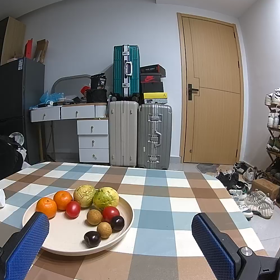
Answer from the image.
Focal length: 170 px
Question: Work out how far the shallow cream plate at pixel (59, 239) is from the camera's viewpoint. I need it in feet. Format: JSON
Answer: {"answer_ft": 0.8}

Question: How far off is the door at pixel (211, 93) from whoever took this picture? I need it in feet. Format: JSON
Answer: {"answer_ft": 8.4}

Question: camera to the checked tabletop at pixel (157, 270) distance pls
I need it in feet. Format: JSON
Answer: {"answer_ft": 0.6}

